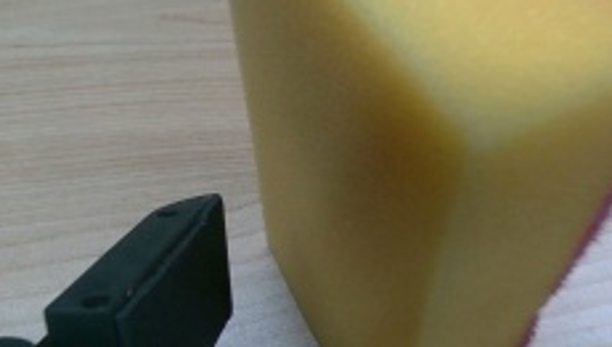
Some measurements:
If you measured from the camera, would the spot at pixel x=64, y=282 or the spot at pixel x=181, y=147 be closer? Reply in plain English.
When the spot at pixel x=64, y=282 and the spot at pixel x=181, y=147 are compared by distance to the camera, the closer is the spot at pixel x=64, y=282.
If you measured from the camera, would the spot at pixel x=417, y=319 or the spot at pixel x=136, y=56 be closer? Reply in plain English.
When the spot at pixel x=417, y=319 and the spot at pixel x=136, y=56 are compared by distance to the camera, the closer is the spot at pixel x=417, y=319.
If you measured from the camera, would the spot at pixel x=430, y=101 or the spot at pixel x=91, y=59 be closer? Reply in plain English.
When the spot at pixel x=430, y=101 and the spot at pixel x=91, y=59 are compared by distance to the camera, the closer is the spot at pixel x=430, y=101.
